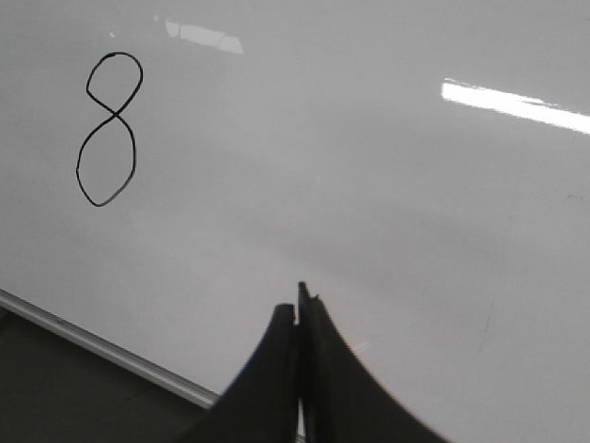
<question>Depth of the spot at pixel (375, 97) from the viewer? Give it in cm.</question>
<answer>31.4 centimeters</answer>
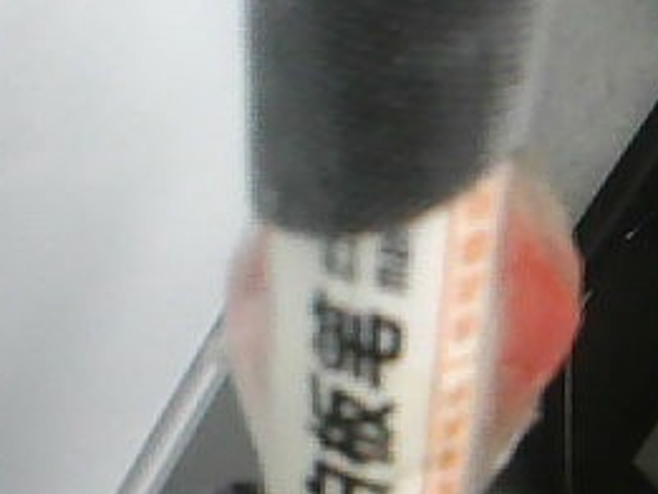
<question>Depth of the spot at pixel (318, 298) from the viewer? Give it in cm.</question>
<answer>8.8 centimeters</answer>
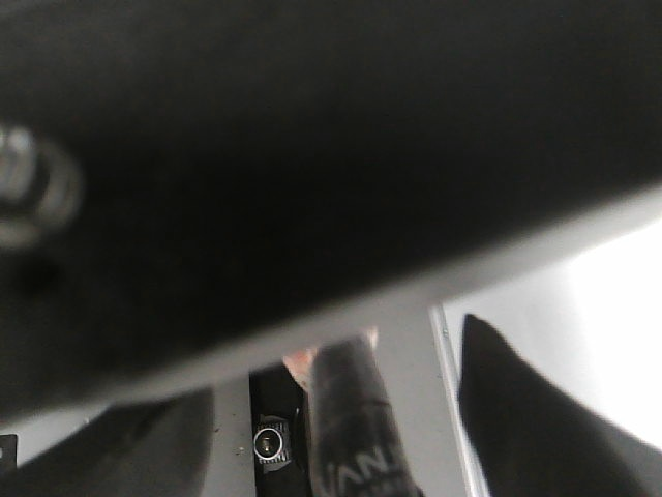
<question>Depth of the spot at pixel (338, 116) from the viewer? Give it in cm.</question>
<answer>14.2 centimeters</answer>
